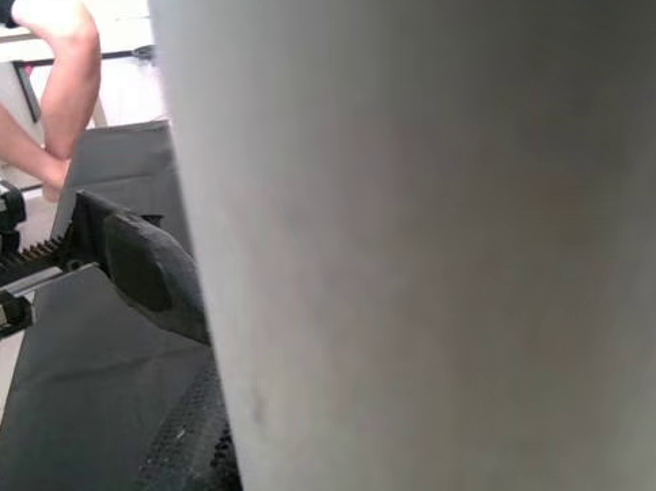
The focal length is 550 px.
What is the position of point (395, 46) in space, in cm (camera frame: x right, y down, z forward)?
(0.5, -1.5, 4.1)

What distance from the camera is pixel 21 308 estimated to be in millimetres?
179

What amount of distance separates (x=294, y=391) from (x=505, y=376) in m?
0.021

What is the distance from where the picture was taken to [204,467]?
6.6cm

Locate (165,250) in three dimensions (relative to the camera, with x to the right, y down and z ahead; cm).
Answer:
(-4.7, 0.1, 16.3)

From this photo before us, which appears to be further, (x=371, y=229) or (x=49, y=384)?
(x=49, y=384)

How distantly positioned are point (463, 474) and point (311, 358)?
1.9 centimetres

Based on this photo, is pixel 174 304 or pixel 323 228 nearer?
pixel 323 228

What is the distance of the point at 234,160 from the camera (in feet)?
0.165

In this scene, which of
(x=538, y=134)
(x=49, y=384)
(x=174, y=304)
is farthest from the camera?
(x=49, y=384)

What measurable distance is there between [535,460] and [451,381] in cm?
1.2

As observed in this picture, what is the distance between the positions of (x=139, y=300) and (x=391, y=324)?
136 millimetres

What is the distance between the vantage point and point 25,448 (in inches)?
11.52

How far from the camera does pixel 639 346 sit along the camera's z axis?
47 millimetres

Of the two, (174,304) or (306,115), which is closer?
(306,115)

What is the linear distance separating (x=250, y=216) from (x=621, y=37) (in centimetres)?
3.4

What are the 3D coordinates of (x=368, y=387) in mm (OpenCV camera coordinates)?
(4, 14, 53)

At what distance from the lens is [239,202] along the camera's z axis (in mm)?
52

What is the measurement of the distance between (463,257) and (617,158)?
0.046 feet

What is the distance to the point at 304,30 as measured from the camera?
0.043m

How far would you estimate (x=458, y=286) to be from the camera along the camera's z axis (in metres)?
0.046

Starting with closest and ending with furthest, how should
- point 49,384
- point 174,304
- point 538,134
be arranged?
point 538,134 → point 174,304 → point 49,384

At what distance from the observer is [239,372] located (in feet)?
0.201
